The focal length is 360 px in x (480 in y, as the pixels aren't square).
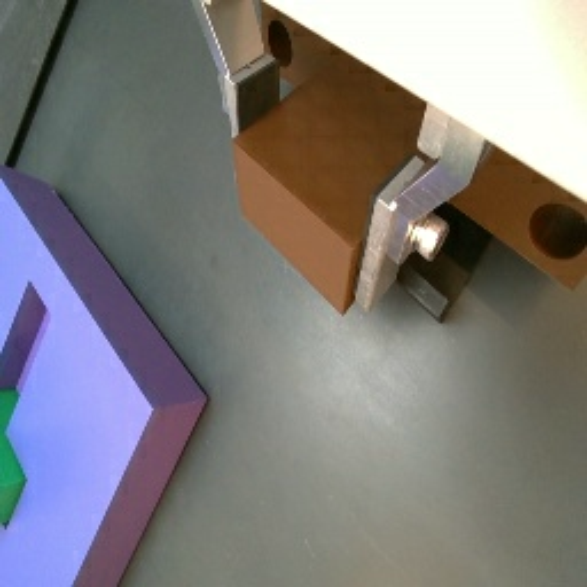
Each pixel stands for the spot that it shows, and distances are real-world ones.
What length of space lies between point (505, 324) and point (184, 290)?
20.2 centimetres

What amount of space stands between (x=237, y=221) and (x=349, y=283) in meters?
0.13

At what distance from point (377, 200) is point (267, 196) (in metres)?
0.05

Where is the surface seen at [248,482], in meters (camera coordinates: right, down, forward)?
(-0.024, 0.089, 0.228)

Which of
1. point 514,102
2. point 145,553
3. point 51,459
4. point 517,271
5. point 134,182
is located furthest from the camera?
point 134,182

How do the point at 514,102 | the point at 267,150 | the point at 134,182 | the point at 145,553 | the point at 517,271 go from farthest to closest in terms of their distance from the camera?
the point at 134,182 → the point at 145,553 → the point at 517,271 → the point at 267,150 → the point at 514,102

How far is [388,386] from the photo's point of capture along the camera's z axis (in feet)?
0.65

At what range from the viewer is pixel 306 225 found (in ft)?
0.46

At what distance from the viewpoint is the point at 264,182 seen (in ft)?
0.48

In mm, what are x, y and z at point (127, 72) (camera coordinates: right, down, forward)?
(-136, -144, 305)

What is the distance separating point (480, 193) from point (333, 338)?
0.312 feet

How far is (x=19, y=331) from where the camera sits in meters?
0.26

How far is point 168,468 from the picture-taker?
0.24 m

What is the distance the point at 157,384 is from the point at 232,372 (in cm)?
4.8

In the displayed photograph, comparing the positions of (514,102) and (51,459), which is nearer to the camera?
(514,102)

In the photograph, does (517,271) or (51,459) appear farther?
(51,459)

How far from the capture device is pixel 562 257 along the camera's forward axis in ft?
0.48

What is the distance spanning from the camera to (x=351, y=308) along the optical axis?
20.9cm

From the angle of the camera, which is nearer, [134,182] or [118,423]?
[118,423]

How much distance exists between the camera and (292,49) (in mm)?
195

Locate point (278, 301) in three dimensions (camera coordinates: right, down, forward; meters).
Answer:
(-0.005, 0.003, 0.229)

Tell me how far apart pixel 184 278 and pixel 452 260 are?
0.584 feet

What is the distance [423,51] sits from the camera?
67mm
